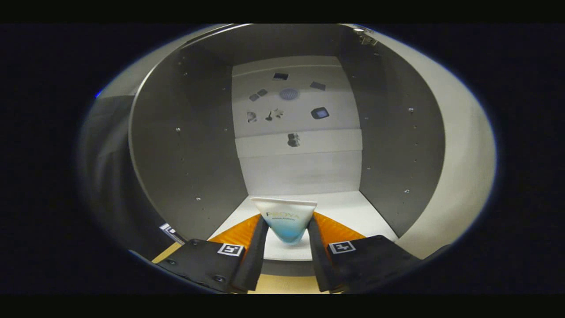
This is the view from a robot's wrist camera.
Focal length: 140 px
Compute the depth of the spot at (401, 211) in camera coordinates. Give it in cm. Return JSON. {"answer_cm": 19.8}
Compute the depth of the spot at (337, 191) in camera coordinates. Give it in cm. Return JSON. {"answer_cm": 46.0}
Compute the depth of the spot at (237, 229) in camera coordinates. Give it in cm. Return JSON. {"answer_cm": 10.9}
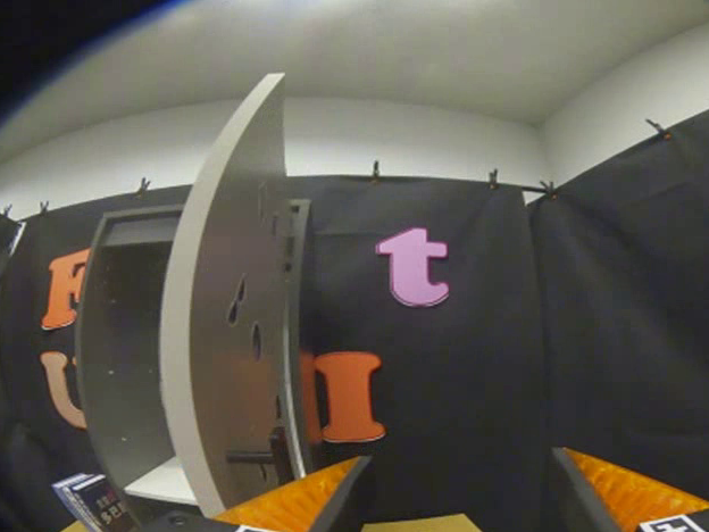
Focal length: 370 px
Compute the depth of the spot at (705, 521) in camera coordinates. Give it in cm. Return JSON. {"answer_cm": 3.6}
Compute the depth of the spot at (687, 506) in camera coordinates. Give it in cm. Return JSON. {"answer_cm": 4.9}
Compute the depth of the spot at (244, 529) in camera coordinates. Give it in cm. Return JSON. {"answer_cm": 7.1}
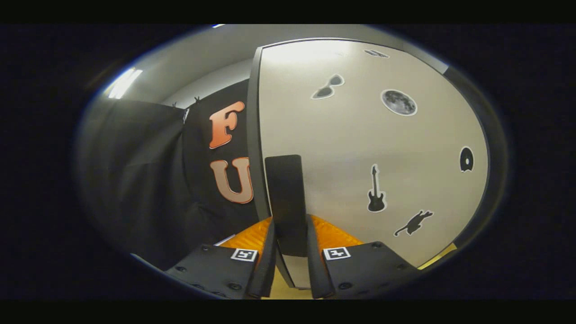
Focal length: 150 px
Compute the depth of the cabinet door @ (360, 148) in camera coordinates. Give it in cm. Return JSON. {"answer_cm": 14.3}
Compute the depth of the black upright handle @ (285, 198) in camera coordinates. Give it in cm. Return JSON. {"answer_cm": 12.5}
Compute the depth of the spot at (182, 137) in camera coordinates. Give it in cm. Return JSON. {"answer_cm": 84.2}
